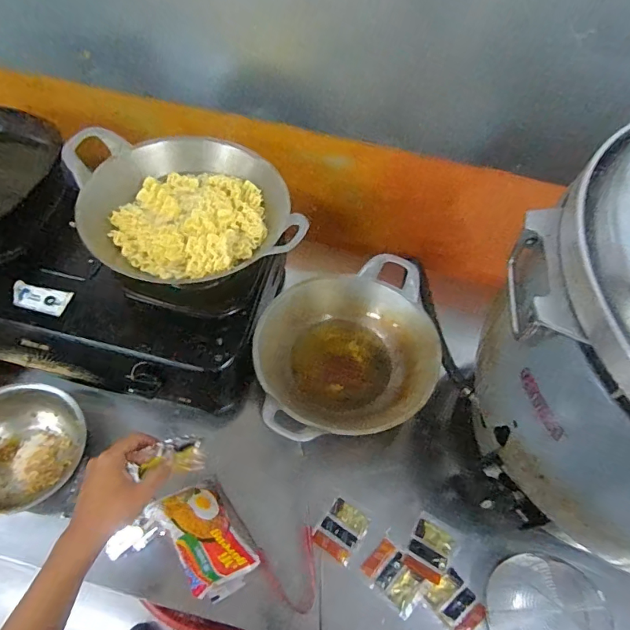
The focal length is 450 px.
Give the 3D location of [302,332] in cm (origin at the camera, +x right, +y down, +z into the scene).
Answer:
(-2.3, 3.4, 76.7)

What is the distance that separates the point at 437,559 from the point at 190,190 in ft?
2.15

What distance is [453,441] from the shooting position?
0.77m

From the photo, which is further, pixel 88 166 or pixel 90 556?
pixel 88 166

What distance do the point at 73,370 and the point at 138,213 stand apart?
0.26 metres

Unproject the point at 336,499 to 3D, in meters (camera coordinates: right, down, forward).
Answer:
(0.032, 0.276, 0.635)

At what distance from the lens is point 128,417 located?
699mm

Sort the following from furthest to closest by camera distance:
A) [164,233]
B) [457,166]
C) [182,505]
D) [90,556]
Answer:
[457,166] → [164,233] → [182,505] → [90,556]

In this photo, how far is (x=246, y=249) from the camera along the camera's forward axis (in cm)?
65.0

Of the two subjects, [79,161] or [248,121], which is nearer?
[79,161]

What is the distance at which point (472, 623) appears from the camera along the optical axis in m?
0.56

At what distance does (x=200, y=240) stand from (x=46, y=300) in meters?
0.25

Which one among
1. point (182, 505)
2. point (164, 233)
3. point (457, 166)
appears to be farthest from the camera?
point (457, 166)

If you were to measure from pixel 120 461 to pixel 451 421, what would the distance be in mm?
558

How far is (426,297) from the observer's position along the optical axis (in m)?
0.78

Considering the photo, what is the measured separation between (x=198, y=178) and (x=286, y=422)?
401 millimetres

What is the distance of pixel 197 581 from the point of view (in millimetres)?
520

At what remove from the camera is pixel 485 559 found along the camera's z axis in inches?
24.17

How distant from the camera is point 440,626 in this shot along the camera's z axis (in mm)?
553

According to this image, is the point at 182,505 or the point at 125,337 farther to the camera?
the point at 125,337

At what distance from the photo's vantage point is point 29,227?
716 millimetres

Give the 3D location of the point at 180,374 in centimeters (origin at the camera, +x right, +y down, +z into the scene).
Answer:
(-19.7, 8.9, 64.0)

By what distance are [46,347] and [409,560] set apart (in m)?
0.61
